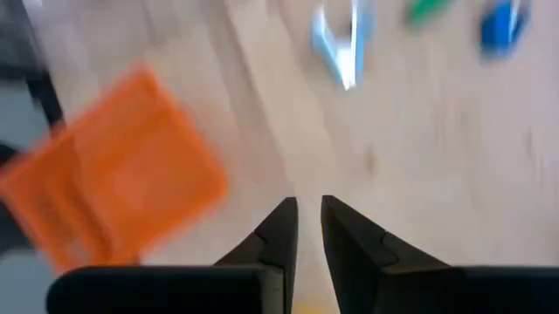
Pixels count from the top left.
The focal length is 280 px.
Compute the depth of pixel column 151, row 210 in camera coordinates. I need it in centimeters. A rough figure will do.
26 centimeters.
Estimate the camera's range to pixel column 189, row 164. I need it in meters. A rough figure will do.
0.26 meters.
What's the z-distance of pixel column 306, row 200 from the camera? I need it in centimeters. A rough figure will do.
25 centimeters.
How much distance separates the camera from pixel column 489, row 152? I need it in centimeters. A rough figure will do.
23 centimeters.
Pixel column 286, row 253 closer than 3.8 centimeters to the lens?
No.
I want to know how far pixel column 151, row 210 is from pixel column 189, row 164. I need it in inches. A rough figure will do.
2 inches.
